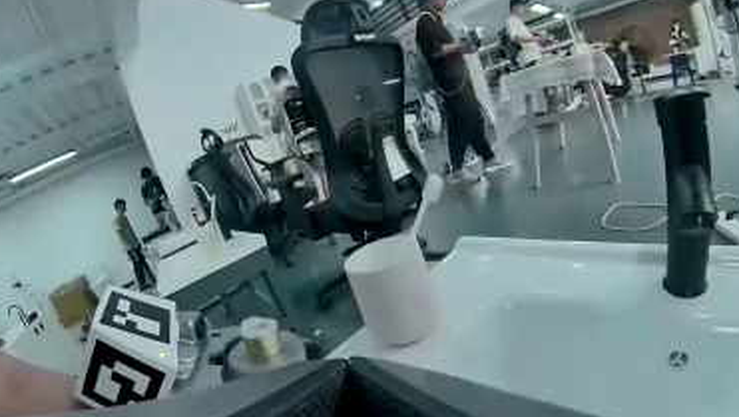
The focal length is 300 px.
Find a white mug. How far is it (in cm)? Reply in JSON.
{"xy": [387, 276], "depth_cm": 28.0}
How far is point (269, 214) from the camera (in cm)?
217.0
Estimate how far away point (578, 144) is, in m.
2.322
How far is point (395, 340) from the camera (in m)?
0.293
